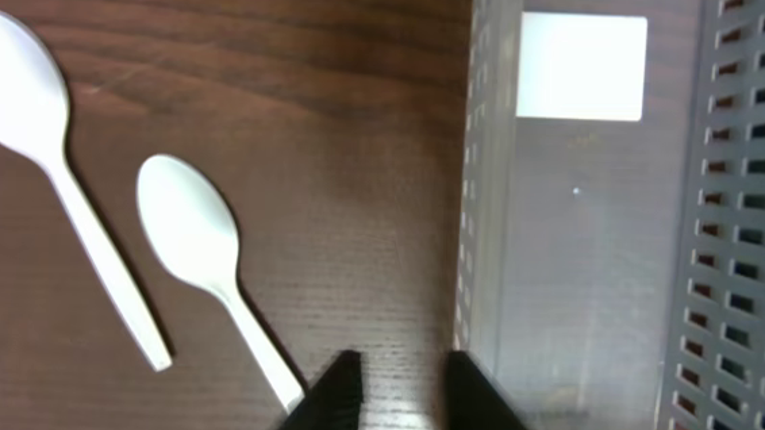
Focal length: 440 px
How much more must the gripper move forward for its fingers to be level with the white spoon near (18, 91), in m? Answer in JSON.
Answer:
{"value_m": 0.117}
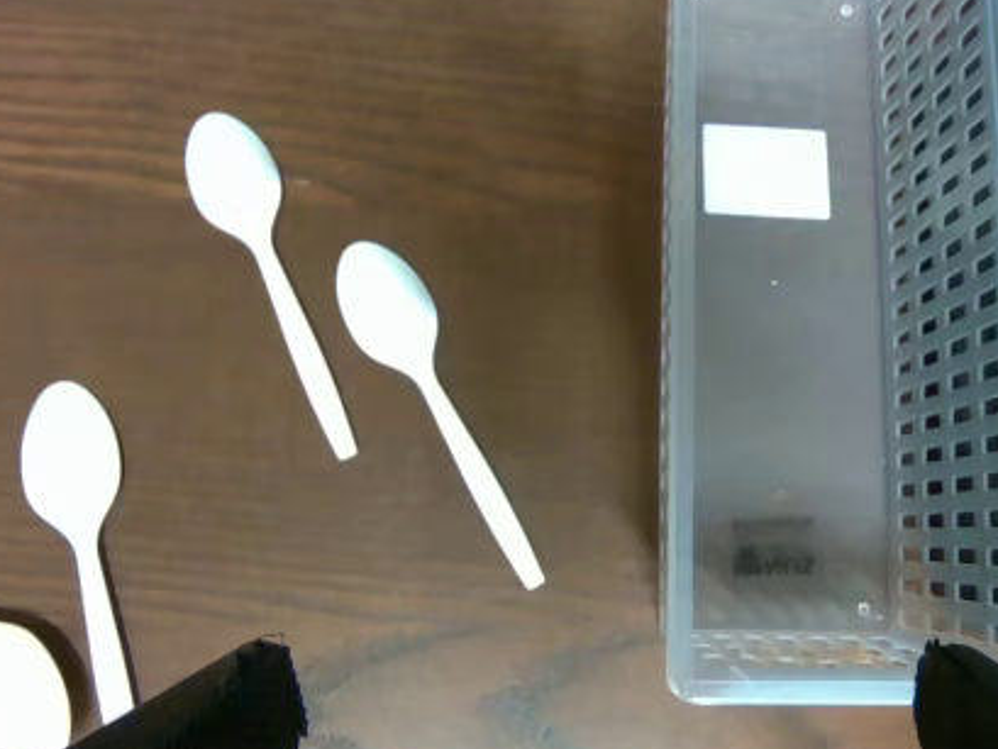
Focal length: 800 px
How much more must the gripper move forward for its fingers to be level with the white spoon near (384, 298), in m? Answer in JSON.
Answer:
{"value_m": 0.259}
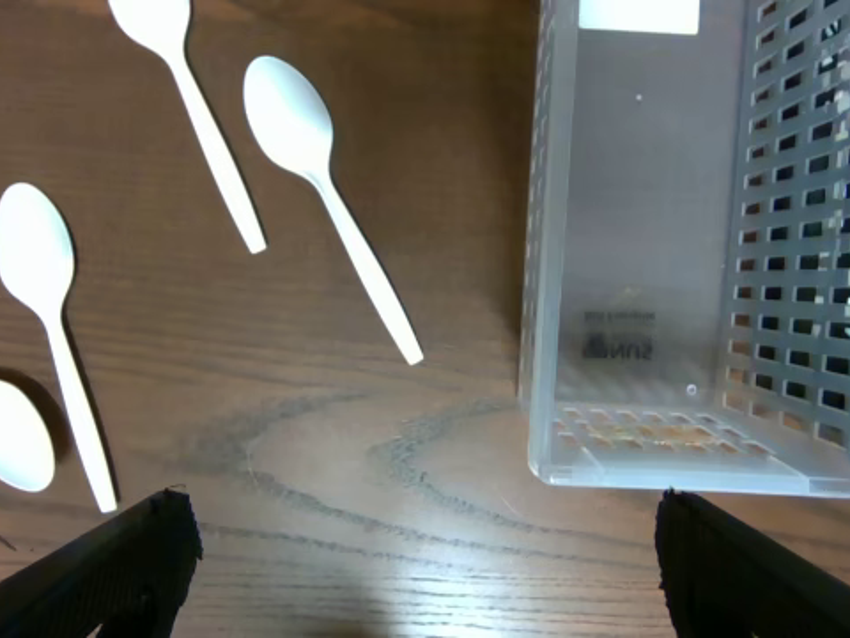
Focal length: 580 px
How much more must the gripper move forward for its fingers to be level with the white spoon near (287, 116), in m? Answer in JSON.
Answer:
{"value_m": 0.225}
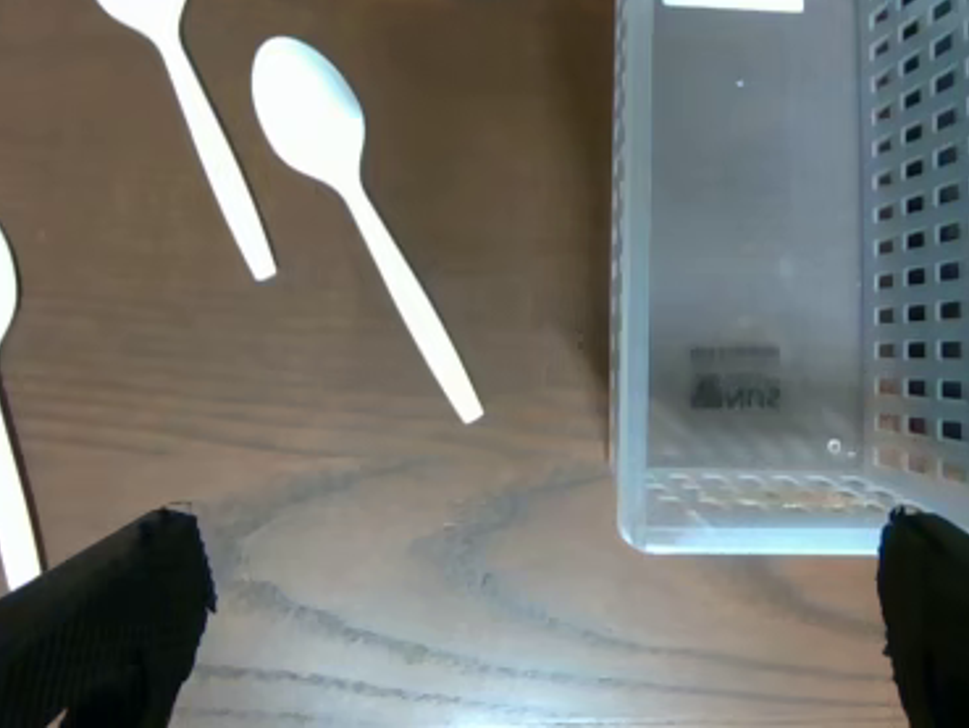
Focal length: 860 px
How much more must the gripper move forward for its fingers to be level with the white spoon near (303, 95), in m? Answer in JSON.
Answer:
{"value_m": 0.256}
